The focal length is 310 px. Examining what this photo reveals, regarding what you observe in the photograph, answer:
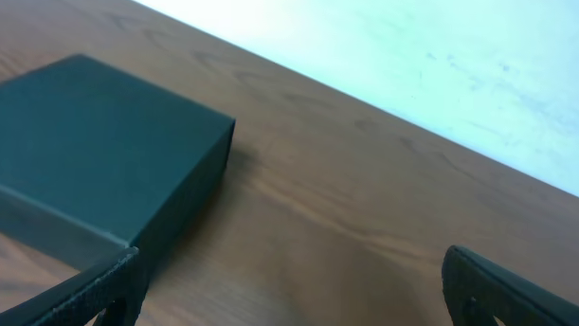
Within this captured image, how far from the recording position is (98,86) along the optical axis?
316 mm

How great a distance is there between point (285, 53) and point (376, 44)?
0.609 feet

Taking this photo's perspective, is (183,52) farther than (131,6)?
No

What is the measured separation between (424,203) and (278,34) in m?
0.427

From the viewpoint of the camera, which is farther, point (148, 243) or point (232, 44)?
point (232, 44)

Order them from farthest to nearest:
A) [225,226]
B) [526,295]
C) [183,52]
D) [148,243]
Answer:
[183,52] > [225,226] > [148,243] > [526,295]

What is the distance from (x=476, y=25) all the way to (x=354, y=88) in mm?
231

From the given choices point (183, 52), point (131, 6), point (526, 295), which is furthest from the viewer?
point (131, 6)

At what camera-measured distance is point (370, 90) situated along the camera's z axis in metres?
0.625

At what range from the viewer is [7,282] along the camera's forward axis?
24.8 centimetres

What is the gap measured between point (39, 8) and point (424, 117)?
751 mm

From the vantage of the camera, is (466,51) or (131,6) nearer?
(466,51)

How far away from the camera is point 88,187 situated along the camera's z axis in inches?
9.12

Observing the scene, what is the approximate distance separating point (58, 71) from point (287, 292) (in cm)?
32.7

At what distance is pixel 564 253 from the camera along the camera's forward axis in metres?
0.467

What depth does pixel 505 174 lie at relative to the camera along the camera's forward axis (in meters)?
0.583

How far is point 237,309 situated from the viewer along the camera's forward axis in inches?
11.10

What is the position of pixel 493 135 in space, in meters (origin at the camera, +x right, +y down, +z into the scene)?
(0.395, -0.054, 0.591)

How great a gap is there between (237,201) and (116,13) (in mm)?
512

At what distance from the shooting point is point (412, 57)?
1.851ft

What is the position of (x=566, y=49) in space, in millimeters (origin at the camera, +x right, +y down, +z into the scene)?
(438, -179, 481)

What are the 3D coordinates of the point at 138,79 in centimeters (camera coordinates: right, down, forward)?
(-17.0, -9.5, 34.4)

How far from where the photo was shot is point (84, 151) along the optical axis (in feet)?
0.832
